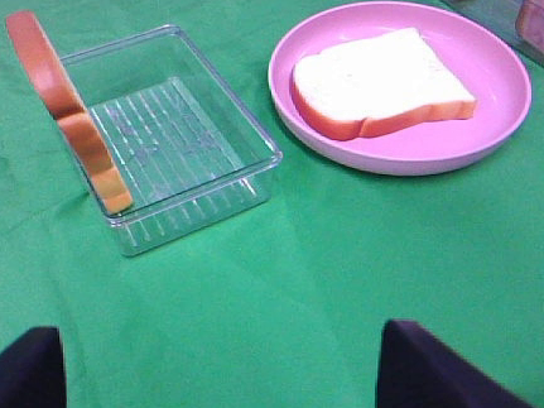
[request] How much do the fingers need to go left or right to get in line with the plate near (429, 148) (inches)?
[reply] Right 6.8 inches
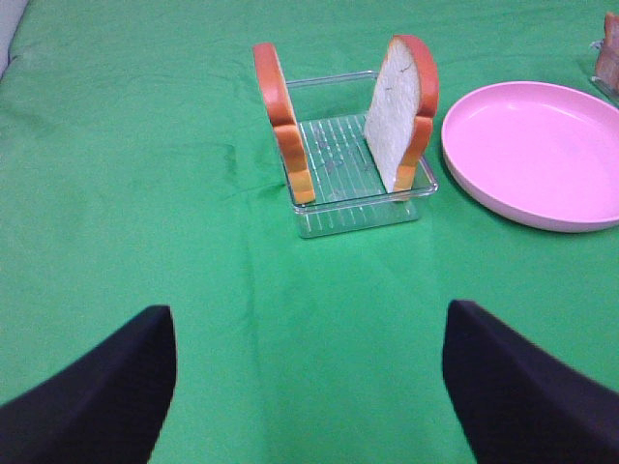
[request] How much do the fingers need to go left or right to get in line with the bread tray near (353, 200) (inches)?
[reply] Right 1.7 inches
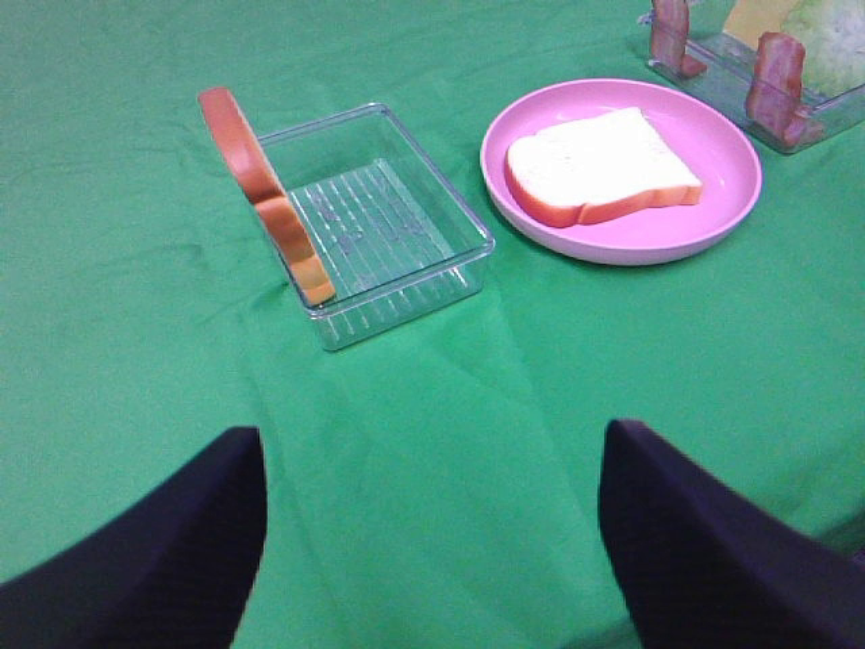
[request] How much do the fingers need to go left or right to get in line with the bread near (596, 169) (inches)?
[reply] Right 5.3 inches
